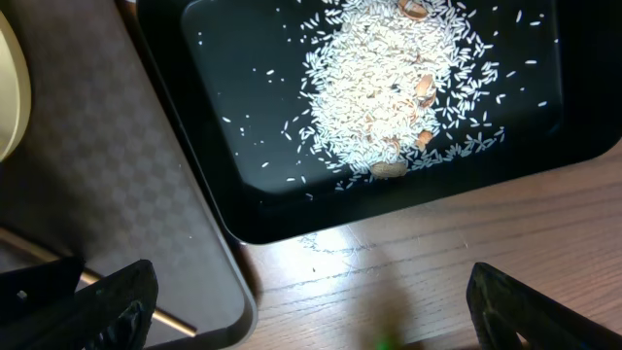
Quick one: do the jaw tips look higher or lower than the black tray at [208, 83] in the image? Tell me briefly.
In the image, the jaw tips appear lower than the black tray at [208, 83].
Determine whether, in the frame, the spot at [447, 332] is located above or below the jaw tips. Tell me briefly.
The spot at [447, 332] appears below the jaw tips in the frame.
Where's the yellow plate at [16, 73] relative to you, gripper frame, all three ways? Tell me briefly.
Go 8 inches left, 2 inches up and 6 inches forward.
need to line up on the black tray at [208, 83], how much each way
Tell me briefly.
3 inches left and 1 inch up, roughly.
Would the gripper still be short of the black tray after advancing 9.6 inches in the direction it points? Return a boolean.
False
